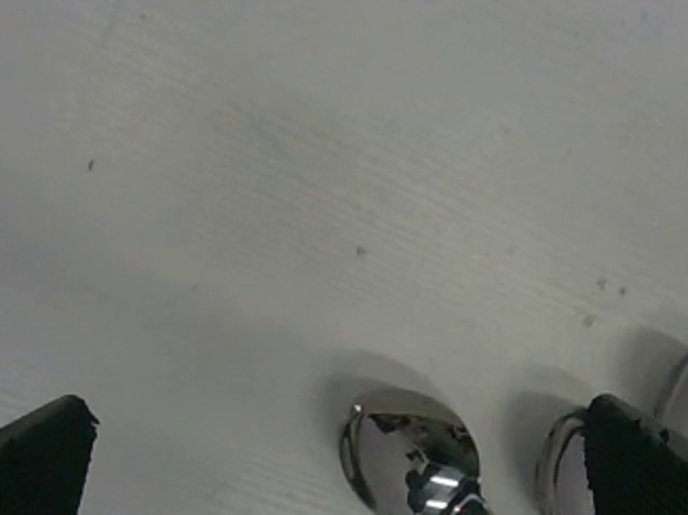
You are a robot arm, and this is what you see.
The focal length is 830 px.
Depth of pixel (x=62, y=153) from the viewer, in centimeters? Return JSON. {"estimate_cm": 26.2}
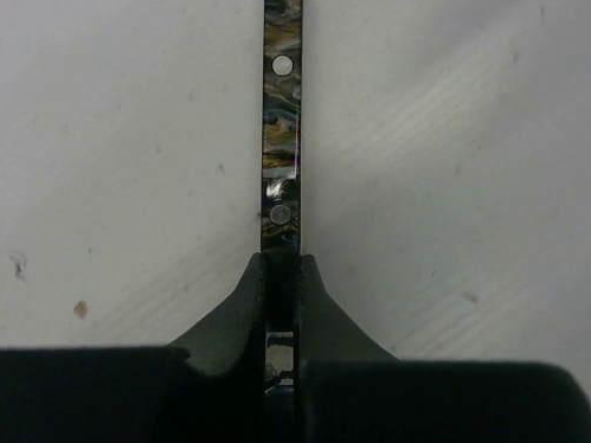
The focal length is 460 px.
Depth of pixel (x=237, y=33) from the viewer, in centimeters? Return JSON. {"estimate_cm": 15.0}
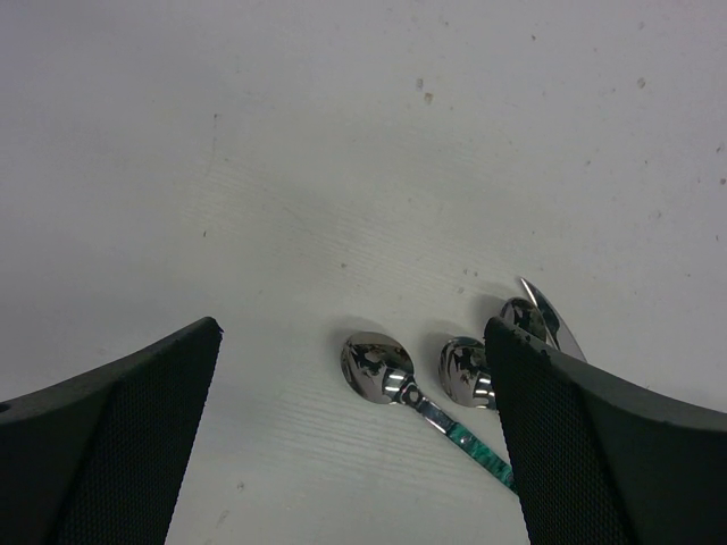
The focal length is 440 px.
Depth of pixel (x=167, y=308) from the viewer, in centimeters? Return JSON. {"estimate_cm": 27.1}
